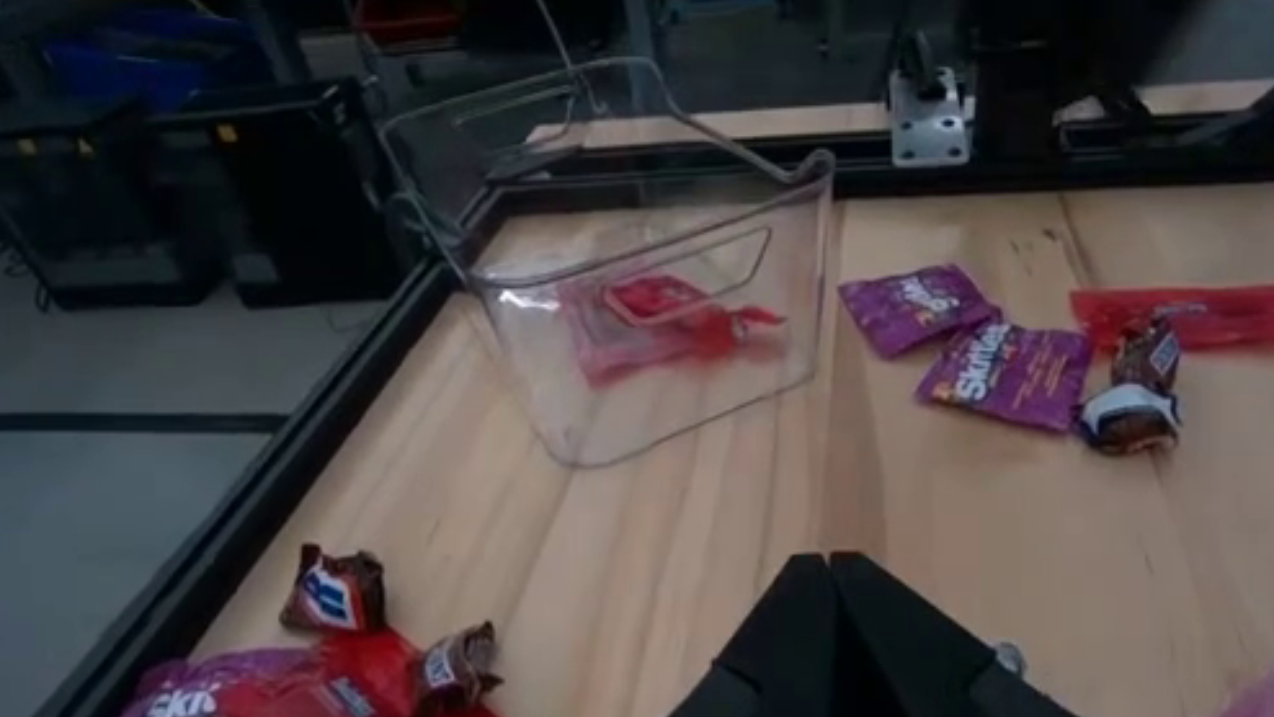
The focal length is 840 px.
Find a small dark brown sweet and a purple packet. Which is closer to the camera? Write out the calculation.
Small dark brown sweet: pixel (455, 677), depth ~ 28.0 cm
Purple packet: pixel (906, 308), depth ~ 45.1 cm
Depths: 28.0 < 45.1
Answer: small dark brown sweet
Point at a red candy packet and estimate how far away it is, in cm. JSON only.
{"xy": [1223, 315], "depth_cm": 42.1}
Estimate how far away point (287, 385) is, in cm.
200.7
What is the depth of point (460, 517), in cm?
37.6
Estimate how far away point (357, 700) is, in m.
0.296
